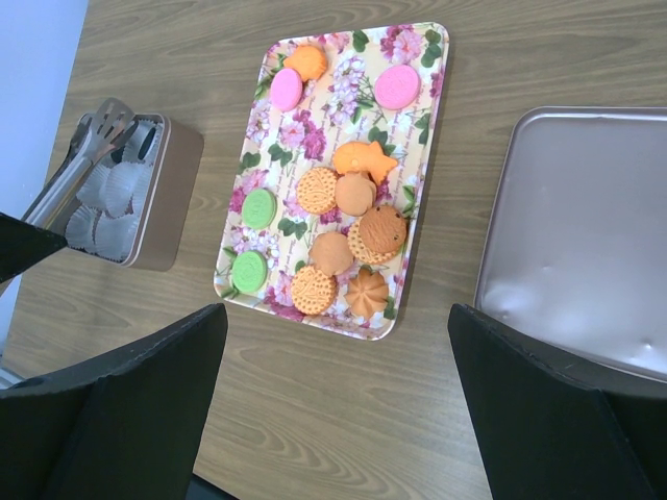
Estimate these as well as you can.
What would a ruler say the floral tray is, lengthwise? 29.7 centimetres.
What is the Euclidean distance between the floral tray at pixel (339, 111) and the green cookie at pixel (257, 210)? 13.4 centimetres.
